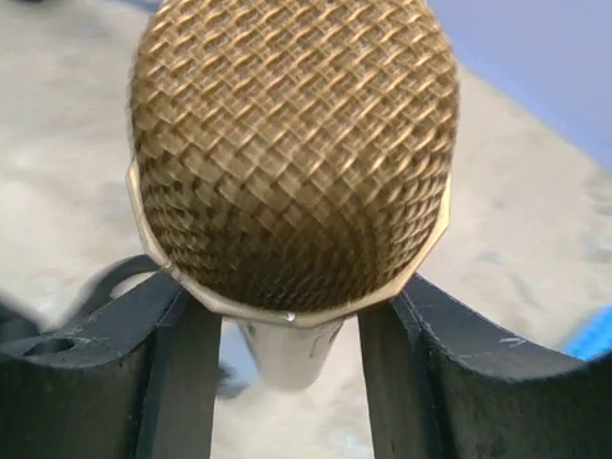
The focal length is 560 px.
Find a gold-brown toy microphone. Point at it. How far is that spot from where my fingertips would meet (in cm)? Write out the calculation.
Where the fingertips would meet: at (288, 273), depth ≈ 14.8 cm
Gold-brown toy microphone: at (295, 75), depth ≈ 7.5 cm
Ahead = object depth − fingertip depth = 7.5 − 14.8 = -7.3 cm
Right of the fingertips ≈ 0.2 cm
Down from the fingertips ≈ -4.0 cm
Distance = √(ahead² + right² + down²) = √((-7.3)² + 0.2² + (-4.0)²) = 8.3 cm
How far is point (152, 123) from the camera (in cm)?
7.6
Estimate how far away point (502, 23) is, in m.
0.660
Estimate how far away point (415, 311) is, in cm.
8.9
